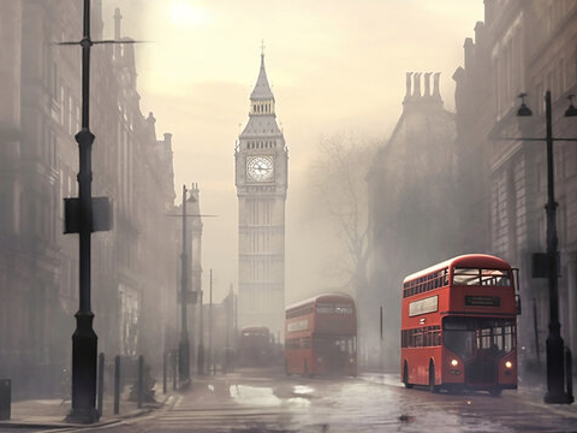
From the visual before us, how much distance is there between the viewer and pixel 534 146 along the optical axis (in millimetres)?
52021

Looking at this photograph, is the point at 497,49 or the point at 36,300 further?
the point at 497,49

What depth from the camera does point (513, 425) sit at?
2083 cm

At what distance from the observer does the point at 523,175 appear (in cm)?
5242

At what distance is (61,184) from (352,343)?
15233 millimetres

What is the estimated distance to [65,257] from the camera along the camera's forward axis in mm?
55461

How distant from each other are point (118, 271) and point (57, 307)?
1121 inches

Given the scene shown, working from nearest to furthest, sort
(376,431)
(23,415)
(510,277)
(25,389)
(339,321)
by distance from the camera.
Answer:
(376,431) < (23,415) < (510,277) < (25,389) < (339,321)

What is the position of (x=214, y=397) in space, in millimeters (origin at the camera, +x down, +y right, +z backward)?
(5462, -2232, -35099)

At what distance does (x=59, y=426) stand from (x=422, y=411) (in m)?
8.12

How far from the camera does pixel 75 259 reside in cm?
5946

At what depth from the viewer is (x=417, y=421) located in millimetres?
21877

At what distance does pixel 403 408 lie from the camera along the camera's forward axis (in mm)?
26583

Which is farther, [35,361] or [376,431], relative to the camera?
[35,361]

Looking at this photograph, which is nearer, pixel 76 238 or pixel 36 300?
pixel 36 300

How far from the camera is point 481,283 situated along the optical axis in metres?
33.4

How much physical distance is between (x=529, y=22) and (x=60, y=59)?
21.3m

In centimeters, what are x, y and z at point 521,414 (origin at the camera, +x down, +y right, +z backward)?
(412, 484, -2430)

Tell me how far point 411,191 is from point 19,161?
1601 inches

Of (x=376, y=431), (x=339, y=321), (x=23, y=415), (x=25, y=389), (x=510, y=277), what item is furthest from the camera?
(x=339, y=321)

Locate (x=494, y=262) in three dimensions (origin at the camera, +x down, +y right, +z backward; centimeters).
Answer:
(131, 583, -3298)

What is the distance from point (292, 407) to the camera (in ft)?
92.1

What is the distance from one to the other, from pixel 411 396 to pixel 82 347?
1441 centimetres
